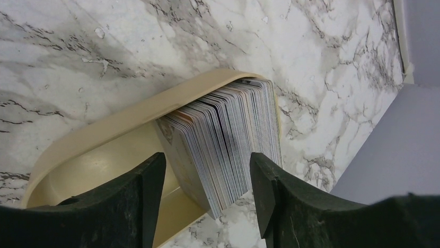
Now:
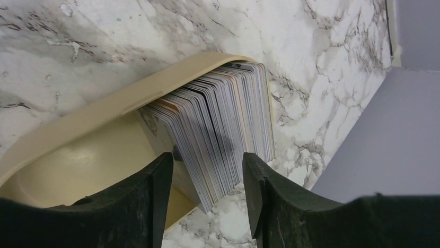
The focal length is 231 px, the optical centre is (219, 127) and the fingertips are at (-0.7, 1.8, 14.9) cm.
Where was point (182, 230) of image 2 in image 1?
[192, 237]
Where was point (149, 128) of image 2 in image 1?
[165, 137]
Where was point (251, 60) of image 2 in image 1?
[259, 77]
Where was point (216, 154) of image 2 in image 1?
[225, 161]
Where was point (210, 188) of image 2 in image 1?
[219, 195]
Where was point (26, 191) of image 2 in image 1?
[55, 190]
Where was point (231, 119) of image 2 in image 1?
[241, 130]
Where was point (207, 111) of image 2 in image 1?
[218, 122]
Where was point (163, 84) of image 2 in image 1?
[179, 97]
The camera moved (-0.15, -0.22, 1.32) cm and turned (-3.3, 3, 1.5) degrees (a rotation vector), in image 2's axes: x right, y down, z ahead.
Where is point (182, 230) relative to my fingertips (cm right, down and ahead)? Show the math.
Same point in image 1: (192, 237)
Lens distortion: small
Corrected for the turn = (192, 237) rotated by (3.3, -3, -1.5) degrees = (183, 223)
Shift in y = 223 − 230 = -7 px, too small to triangulate
Depth by eye ≈ 25.1 cm
Right of the camera = (x − centre x) × depth ÷ focal length = (182 − 219) × 25.1 ÷ 231 = -4.0 cm
Down from the camera = (y − centre y) × depth ÷ focal length = (230 − 127) × 25.1 ÷ 231 = 11.2 cm
Offset = (right, down, depth) − fingertips = (-4.0, 11.2, 25.1) − (-0.7, 1.8, 14.9) = (-3.3, 9.4, 10.2) cm
Between the fingers? no
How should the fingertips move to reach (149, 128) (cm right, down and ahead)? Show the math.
Same point in image 1: (165, 137)
Lens distortion: small
Corrected for the turn = (165, 137) rotated by (3.3, -3, -1.5) degrees = (152, 125)
Shift in x = 152 − 149 = 3 px, too small to triangulate
Depth by eye ≈ 15.9 cm
Right of the camera = (x − centre x) × depth ÷ focal length = (149 − 219) × 15.9 ÷ 231 = -4.8 cm
Down from the camera = (y − centre y) × depth ÷ focal length = (128 − 127) × 15.9 ÷ 231 = 0.1 cm
Offset = (right, down, depth) − fingertips = (-4.8, 0.1, 15.9) − (-0.7, 1.8, 14.9) = (-4.1, -1.7, 1.0) cm
Between the fingers? no
